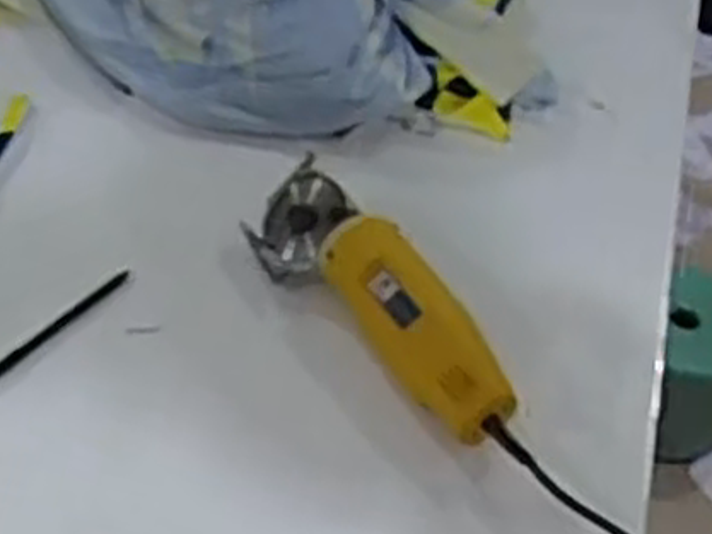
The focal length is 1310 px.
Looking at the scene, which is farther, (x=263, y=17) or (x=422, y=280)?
(x=263, y=17)

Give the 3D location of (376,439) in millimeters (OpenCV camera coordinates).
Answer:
(12, 105, 812)

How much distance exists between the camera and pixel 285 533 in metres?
0.770

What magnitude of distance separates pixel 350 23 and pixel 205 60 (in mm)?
122

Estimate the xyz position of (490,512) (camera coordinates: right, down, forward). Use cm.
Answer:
(7.6, 14.1, 77.6)

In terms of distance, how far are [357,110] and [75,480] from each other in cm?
39.2

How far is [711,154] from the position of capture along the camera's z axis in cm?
221.8

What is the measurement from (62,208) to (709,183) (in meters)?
1.440

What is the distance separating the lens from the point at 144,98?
1.054 m

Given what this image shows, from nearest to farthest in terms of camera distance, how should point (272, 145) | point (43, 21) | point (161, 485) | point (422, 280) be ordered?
point (161, 485)
point (422, 280)
point (272, 145)
point (43, 21)

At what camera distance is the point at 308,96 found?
102.3 cm

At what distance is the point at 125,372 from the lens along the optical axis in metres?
0.845

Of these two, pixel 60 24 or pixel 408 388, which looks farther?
pixel 60 24

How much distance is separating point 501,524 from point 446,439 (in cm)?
6.5

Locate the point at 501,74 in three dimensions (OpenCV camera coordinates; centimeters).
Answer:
(11.7, -15.7, 107.4)

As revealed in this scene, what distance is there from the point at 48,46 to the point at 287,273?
0.342 metres

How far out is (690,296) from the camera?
187.0 cm

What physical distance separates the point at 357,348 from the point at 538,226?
0.225m

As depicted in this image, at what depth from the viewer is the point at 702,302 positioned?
187.1 cm

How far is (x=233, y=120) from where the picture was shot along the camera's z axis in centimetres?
102.3

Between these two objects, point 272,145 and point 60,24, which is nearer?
point 272,145

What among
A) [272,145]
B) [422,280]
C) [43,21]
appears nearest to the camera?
[422,280]

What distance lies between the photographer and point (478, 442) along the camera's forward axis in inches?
31.79
